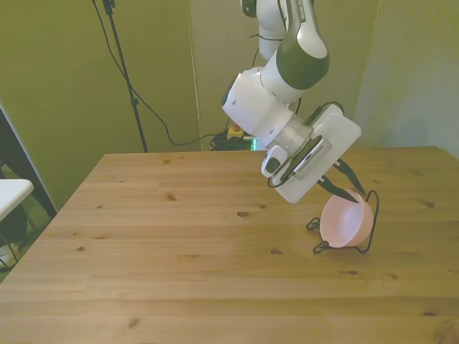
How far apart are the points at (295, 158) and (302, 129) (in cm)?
5.7
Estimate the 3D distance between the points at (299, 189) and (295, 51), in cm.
25.8
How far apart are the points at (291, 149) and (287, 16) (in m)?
0.255
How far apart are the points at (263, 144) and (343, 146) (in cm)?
15.0
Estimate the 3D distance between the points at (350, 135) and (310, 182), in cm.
11.5
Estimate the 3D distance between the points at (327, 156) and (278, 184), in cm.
10.8
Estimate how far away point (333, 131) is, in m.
0.536
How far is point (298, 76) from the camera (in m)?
0.490
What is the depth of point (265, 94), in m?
0.526
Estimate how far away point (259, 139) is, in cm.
55.0
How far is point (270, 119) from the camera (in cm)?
52.0
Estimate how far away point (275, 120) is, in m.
0.521
